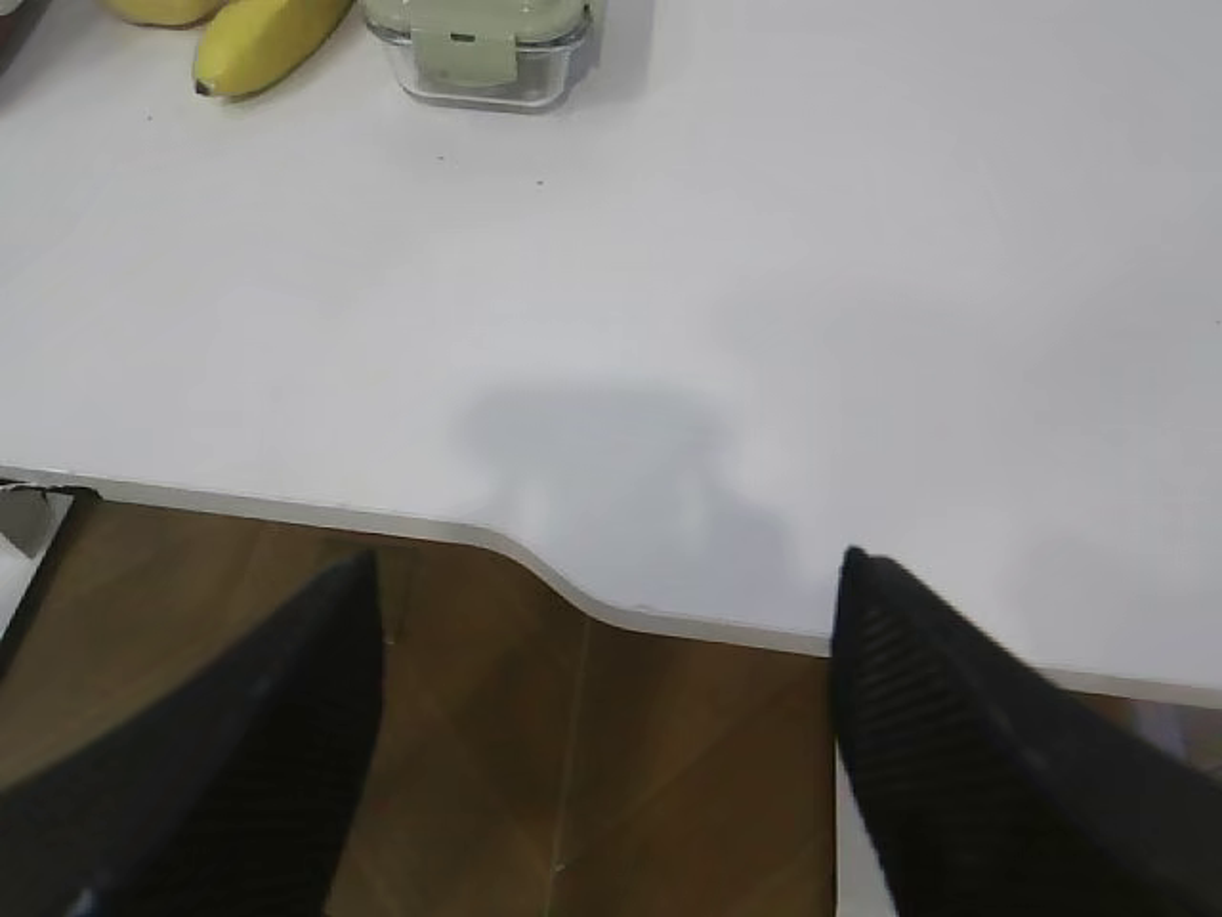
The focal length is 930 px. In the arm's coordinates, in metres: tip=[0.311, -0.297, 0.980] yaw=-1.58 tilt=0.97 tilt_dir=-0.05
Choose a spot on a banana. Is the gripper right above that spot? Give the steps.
Banana: pixel (256, 39)
Going straight down, the gripper lands at: (563, 840)
Offset right in the image ≈ -0.147 m
Offset up in the image ≈ 0.347 m
Image right, in the arm's axes = (cos(yaw), sin(yaw)) = (cos(-1.58), sin(-1.58)) = (-0.009, -1.000)
Image up, in the arm's axes = (-sin(yaw), cos(yaw)) = (1.000, -0.009)
Move = offset right * image right + offset up * image up = -0.147 * (-0.009, -1.000) + 0.347 * (1.000, -0.009) = (0.348, 0.144) m
Target = tip + move = (0.311, -0.297) + (0.348, 0.144) = (0.659, -0.153) m
Length of the move = sqrt(0.348^2 + 0.144^2) = 0.377 m
Lined up (within 0.02 m)? 0.377 >= 0.02, so no
